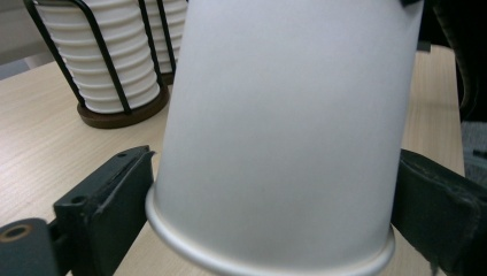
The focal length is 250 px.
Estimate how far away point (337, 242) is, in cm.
6.1
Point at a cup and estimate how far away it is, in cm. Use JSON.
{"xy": [287, 115], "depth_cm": 5.6}
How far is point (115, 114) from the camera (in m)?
0.260
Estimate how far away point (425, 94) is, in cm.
28.5
